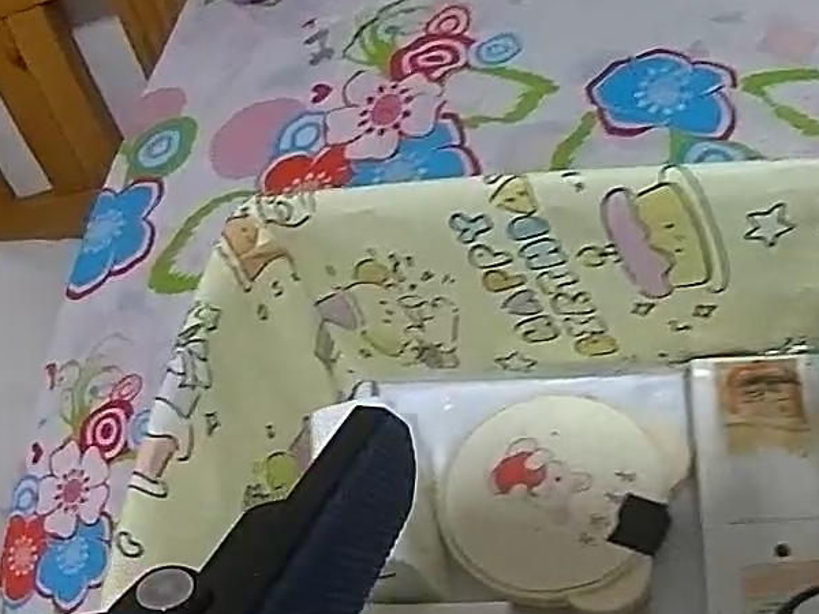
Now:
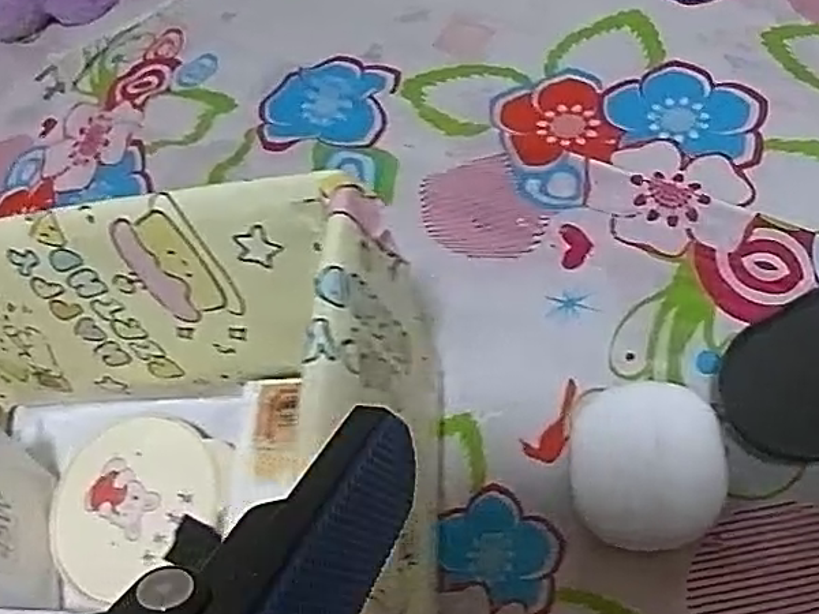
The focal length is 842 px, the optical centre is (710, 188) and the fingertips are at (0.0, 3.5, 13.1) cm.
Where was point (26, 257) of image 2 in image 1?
[475, 223]
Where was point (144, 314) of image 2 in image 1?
[601, 288]
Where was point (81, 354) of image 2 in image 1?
[497, 328]
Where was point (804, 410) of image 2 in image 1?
out of view
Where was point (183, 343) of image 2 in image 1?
[634, 319]
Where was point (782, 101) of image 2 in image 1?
out of view
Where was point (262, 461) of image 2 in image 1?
[733, 437]
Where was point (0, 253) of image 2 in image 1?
[439, 217]
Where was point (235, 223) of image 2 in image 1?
[755, 200]
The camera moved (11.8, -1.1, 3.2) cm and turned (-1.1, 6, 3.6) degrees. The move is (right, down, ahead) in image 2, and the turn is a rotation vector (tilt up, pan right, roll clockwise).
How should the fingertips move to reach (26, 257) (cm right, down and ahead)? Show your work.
Match in image 1: (475, 223)
Lens distortion: too large to triangulate
Depth by eye ~ 19.3 cm
Right of the camera ~ -20.8 cm
Down from the camera ~ 2.1 cm
From the fingertips = (right, down, depth) - fingertips = (-20.8, 2.1, 19.3) - (0.0, 3.5, 13.1) = (-20.8, -1.4, 6.2) cm
Between the fingers? no
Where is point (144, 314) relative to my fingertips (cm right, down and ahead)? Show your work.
Match in image 1: (601, 288)
Lens distortion: too large to triangulate
Depth by eye ~ 21.6 cm
Right of the camera ~ -17.6 cm
Down from the camera ~ 3.9 cm
From the fingertips = (right, down, depth) - fingertips = (-17.6, 3.9, 21.6) - (0.0, 3.5, 13.1) = (-17.6, 0.4, 8.5) cm
Between the fingers? no
